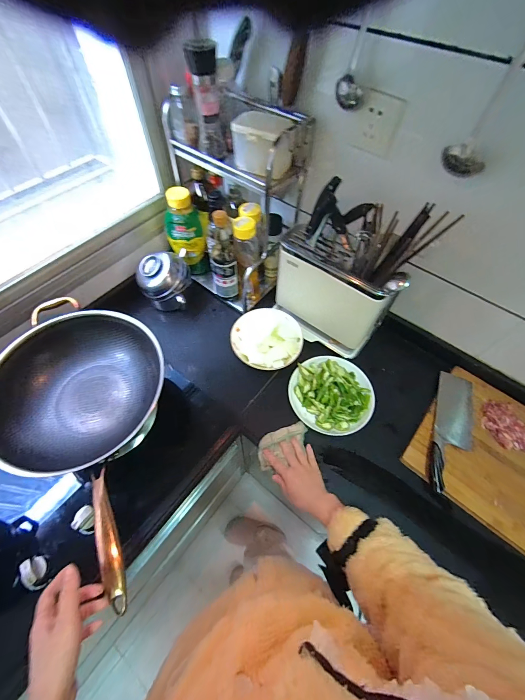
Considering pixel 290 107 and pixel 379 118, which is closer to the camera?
pixel 379 118

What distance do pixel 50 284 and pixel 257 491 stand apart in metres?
1.058

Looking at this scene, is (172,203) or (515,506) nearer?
(515,506)

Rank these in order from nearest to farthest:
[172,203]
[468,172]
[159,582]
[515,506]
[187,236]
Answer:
[468,172], [515,506], [172,203], [187,236], [159,582]

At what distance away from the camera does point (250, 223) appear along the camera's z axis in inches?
26.66

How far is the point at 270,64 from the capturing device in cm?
55.6

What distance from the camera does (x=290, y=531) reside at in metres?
1.191

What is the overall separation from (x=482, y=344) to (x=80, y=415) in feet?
3.023

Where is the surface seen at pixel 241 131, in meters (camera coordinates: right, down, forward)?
(-0.041, -0.429, 0.577)

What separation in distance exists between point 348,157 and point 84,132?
0.920 m

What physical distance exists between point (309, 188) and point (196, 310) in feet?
1.445

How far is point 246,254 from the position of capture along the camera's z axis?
29.42 inches

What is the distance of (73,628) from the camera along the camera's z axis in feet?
1.101

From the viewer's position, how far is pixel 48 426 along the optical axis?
586mm

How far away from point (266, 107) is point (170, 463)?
81.2 cm

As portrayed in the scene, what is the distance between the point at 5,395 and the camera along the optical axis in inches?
22.36

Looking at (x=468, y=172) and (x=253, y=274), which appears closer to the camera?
(x=468, y=172)

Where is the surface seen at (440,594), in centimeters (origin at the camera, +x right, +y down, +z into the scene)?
(18.1, 24.9, 29.9)

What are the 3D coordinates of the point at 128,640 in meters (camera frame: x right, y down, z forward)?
(-0.474, 1.029, 1.042)

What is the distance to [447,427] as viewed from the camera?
663 millimetres

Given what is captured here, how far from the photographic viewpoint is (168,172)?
2.503ft

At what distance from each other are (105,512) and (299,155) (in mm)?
764

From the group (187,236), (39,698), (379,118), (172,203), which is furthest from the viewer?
(187,236)
